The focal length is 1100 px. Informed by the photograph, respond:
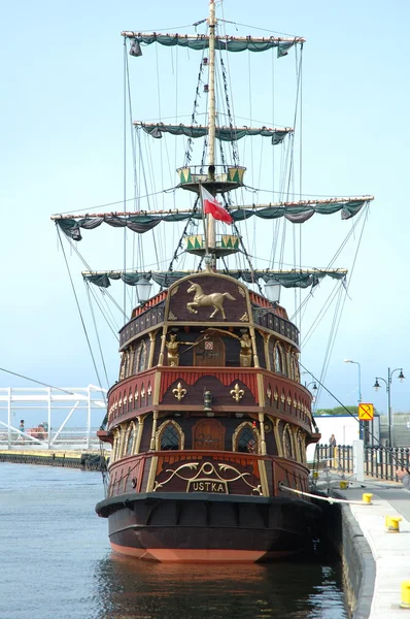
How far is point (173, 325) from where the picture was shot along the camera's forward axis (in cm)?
2366

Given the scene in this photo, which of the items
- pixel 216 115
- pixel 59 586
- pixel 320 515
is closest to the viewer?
pixel 59 586

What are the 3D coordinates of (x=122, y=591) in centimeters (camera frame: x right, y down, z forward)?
(-157, 533, 2072)

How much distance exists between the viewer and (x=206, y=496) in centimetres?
2230

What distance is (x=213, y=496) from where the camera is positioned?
2231 centimetres

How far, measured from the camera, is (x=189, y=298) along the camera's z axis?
2383cm

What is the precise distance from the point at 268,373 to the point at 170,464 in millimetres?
2922

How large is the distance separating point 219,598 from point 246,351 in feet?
20.1

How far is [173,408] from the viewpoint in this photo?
912 inches

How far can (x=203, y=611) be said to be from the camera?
18.7 metres

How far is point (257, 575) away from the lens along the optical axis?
2197 cm

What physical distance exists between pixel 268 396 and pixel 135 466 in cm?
327

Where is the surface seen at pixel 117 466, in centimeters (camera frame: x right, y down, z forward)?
(-205, 371, 2588)

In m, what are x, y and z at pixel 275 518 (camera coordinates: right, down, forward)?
(1.48, 4.38, 23.00)

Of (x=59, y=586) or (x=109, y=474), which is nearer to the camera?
(x=59, y=586)

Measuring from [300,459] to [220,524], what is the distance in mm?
4271

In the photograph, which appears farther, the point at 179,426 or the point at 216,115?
the point at 216,115

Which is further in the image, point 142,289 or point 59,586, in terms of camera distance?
point 142,289

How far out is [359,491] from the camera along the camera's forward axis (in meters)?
30.5

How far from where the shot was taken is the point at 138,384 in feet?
80.9

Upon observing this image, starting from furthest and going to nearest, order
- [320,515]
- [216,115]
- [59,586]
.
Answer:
1. [216,115]
2. [320,515]
3. [59,586]

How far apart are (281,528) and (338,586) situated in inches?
75.1

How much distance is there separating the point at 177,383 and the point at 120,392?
363cm
